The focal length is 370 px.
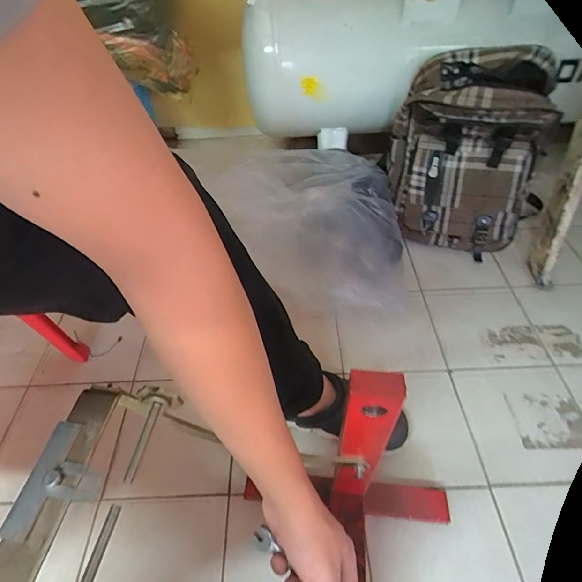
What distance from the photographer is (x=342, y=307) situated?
72.7 centimetres

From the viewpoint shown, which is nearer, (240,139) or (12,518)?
(12,518)

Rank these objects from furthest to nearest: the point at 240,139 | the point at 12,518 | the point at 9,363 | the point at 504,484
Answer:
the point at 240,139 → the point at 9,363 → the point at 504,484 → the point at 12,518

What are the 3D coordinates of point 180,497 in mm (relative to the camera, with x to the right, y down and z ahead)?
(-168, 315, 559)

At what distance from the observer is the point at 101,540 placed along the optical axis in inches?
8.90

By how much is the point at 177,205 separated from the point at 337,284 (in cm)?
52.9

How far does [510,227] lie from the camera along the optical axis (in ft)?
2.631

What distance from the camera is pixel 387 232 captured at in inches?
30.38

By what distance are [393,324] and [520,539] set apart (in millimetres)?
364

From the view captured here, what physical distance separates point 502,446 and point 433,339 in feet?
0.682

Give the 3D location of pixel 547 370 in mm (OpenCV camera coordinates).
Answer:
(461, 143, 658)

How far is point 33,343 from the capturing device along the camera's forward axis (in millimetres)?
756

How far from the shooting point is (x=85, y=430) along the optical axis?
0.261 metres

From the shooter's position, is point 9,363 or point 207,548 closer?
point 207,548

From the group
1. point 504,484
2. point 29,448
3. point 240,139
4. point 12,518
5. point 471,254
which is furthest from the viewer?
point 240,139

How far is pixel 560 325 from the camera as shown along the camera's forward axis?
710 millimetres

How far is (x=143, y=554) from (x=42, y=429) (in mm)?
301

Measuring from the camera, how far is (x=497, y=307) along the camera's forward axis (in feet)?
2.484

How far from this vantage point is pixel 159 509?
54.7cm

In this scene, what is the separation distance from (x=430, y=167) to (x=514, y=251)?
0.307 meters

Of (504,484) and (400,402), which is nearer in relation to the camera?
(400,402)

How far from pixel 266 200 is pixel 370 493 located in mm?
505

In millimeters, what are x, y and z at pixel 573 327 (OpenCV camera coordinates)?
(542, 71, 704)
